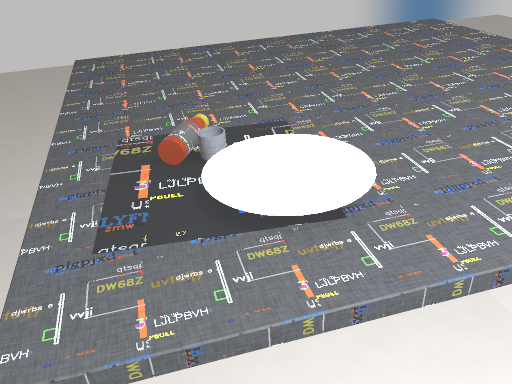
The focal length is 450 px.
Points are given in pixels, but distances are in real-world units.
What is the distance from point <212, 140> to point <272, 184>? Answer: 12.9 cm
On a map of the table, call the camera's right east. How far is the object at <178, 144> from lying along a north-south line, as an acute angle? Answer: 17°
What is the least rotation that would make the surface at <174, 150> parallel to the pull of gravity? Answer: 0°
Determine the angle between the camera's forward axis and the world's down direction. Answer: 60°
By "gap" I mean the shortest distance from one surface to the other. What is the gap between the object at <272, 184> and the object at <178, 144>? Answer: 4.8 cm
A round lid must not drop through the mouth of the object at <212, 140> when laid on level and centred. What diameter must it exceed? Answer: 3.9 cm
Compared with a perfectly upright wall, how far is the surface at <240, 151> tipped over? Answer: 68°
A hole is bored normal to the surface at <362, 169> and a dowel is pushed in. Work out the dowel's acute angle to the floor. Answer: 68°
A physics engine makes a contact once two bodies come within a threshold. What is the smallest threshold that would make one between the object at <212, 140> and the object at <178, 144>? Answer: 1.0 cm
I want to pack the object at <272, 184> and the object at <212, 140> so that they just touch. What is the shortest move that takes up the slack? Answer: 0.9 cm
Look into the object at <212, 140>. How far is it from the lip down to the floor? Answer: 3.8 cm
